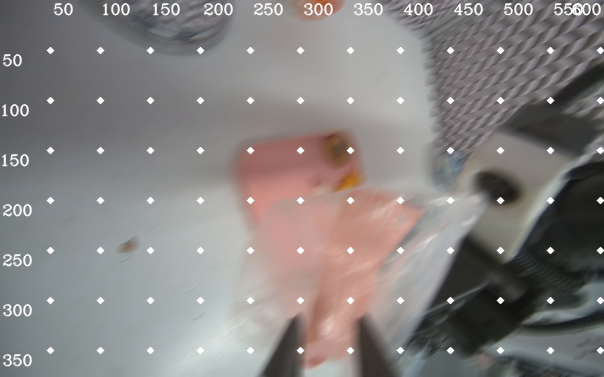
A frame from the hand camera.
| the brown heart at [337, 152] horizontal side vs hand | Right. |
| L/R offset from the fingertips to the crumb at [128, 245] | 178mm left. |
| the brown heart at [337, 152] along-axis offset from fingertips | 310mm. |
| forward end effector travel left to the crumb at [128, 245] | 96mm. |
